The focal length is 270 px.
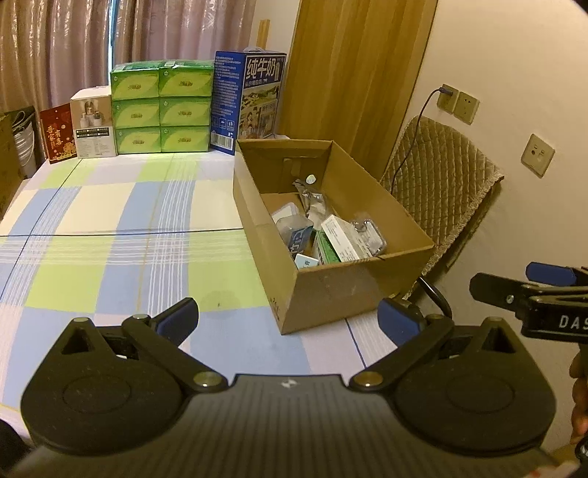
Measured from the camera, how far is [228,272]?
417 millimetres

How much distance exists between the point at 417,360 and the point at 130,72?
71.7cm

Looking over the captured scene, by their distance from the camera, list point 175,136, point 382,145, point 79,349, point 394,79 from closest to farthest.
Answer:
point 79,349 → point 175,136 → point 394,79 → point 382,145

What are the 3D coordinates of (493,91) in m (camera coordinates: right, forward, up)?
(0.595, 0.551, 0.416)

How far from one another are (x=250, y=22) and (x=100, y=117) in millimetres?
1144

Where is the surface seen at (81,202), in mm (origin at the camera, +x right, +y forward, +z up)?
(-446, 465, 67)

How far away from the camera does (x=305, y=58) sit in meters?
0.70

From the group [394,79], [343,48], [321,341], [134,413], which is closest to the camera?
[134,413]

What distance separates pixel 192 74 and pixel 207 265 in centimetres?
44.9

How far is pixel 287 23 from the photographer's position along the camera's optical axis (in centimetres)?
68.9

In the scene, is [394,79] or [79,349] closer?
[79,349]

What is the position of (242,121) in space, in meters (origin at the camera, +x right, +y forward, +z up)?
(-0.119, 0.662, 0.290)

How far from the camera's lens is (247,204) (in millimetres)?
428

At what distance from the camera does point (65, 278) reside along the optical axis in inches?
13.05

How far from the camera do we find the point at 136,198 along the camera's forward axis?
510mm

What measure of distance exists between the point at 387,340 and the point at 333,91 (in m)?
0.76

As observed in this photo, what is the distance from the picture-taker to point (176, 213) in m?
0.50

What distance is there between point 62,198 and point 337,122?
33.72 inches

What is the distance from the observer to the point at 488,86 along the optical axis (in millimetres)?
562

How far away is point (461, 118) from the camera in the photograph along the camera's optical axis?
0.69 meters

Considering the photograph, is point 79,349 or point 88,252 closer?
point 79,349

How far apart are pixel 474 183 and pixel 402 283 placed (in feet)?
1.57

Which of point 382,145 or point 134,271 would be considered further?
point 382,145
